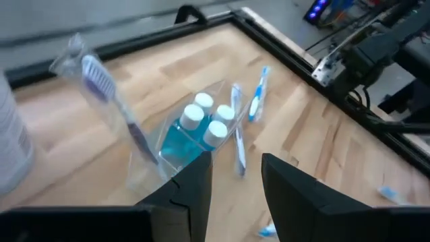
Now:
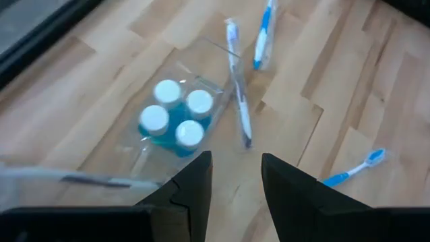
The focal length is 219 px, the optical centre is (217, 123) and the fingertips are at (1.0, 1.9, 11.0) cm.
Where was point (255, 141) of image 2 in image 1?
[248, 172]
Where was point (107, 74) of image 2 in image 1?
[138, 93]
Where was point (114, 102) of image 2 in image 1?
[138, 114]
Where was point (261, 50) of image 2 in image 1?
[254, 109]
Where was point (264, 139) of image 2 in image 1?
[254, 172]
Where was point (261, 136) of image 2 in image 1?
[252, 169]
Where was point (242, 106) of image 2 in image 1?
[240, 143]
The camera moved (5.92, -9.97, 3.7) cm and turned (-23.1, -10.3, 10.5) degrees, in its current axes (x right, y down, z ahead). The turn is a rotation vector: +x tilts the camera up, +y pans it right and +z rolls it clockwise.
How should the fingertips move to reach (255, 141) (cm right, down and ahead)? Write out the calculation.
Same point in image 1: (248, 172)
Lens distortion: small
With the camera's turn undone = (248, 172) rotated by (23.1, 10.3, -10.5) degrees = (290, 72)
Disparity in y = 72 - 141 = -69 px
Pixels from centre = 72 - 123 = -51 px
Depth = (focal length * move down - pixels from centre * move ahead) / disparity = (219 * (-9.97) - (-51) * 3.7) / (-69) = (-2183.43 - (-188.7)) / (-69) = -1994.73 / (-69) = 28.9 cm
Right of the camera = (x - centre x) * depth / focal length = (255 - 217) * 28.9 / 219 = 5.0 cm
Down from the camera = (y - centre y) * depth / focal length = (141 - 123) * 28.9 / 219 = 2.4 cm
From the fingertips = (right, down, depth) - fingertips = (5.0, 2.4, 28.9) - (1.0, 1.9, 11.0) = (4.0, 0.5, 17.9) cm
Between the fingers? no
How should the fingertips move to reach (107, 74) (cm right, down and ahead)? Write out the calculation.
Same point in image 1: (138, 93)
Lens distortion: small
With the camera's turn undone = (138, 93) rotated by (23.1, 10.3, -10.5) degrees = (160, 11)
Disparity in y = 11 - 74 = -63 px
Pixels from centre = 11 - 123 = -112 px
Depth = (focal length * move down - pixels from centre * move ahead) / disparity = (219 * (-9.97) - (-112) * 3.7) / (-63) = (-2183.43 - (-414.4)) / (-63) = -1769.03 / (-63) = 28.1 cm
Right of the camera: about -14.3 cm
Down from the camera: about -6.3 cm
From the fingertips = (right, down, depth) - fingertips = (-14.3, -6.3, 28.1) - (1.0, 1.9, 11.0) = (-15.3, -8.2, 17.1) cm
Between the fingers? no
